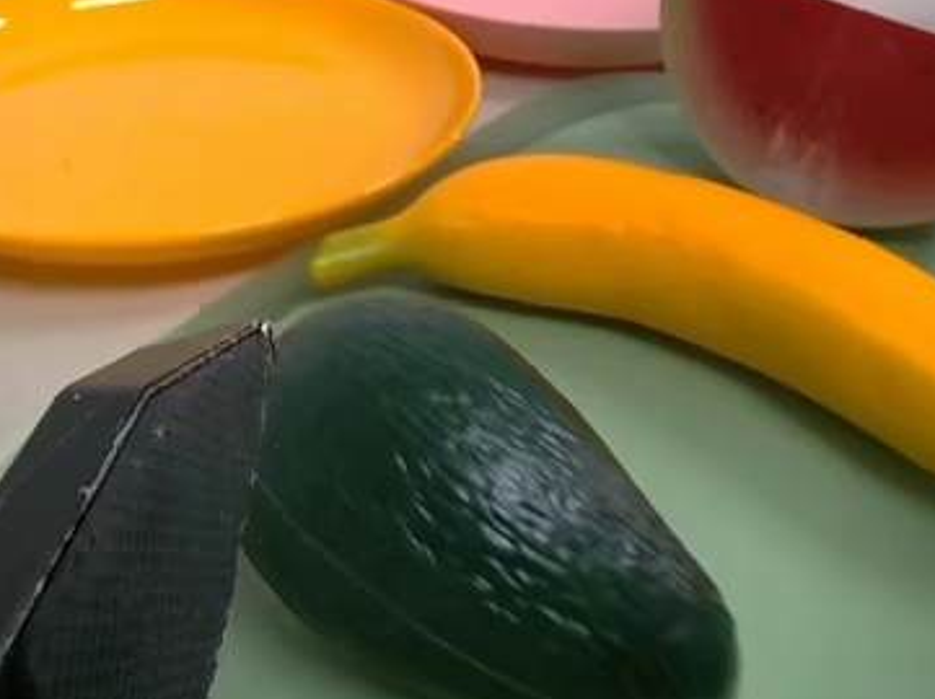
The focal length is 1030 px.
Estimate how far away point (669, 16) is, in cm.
32.5
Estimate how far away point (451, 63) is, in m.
0.358
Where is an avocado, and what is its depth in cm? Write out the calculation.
Position in the image: (480, 534)
Edges: (354, 664), (594, 435)
Apparent size = sqrt((594 - 354)**2 + (664 - 435)**2) = 332 px
Physical size ~ 5.2 cm
Distance from the camera = focal length * physical size / apparent size = 1030 * 5.2 / 332 = 16.1 cm
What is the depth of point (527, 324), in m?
0.254
